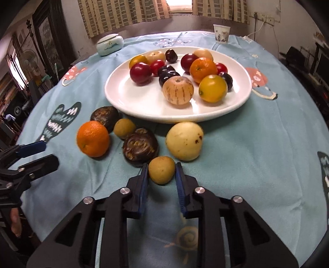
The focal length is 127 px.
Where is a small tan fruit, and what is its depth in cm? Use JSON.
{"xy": [124, 128], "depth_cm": 14.6}
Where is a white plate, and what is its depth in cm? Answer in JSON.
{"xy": [134, 92], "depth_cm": 20.7}
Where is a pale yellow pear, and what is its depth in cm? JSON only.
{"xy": [184, 140], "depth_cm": 11.0}
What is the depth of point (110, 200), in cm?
6.6
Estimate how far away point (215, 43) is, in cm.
36.8
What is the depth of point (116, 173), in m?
0.132
